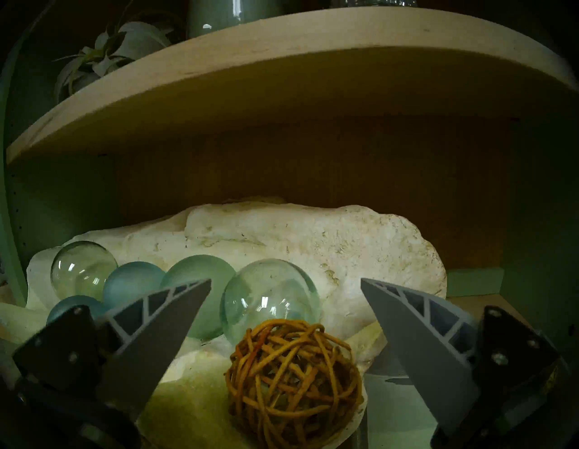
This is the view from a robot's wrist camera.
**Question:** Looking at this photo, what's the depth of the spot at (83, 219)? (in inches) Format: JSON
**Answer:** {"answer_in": 16.6}

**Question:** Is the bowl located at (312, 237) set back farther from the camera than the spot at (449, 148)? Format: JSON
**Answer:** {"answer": false}

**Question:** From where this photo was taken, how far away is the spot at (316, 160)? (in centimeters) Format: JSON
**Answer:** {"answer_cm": 40.1}

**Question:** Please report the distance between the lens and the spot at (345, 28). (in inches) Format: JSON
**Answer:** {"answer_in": 4.5}

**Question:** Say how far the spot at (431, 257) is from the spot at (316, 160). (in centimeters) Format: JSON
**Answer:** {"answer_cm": 27.1}

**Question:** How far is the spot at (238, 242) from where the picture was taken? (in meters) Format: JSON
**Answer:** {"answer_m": 0.321}

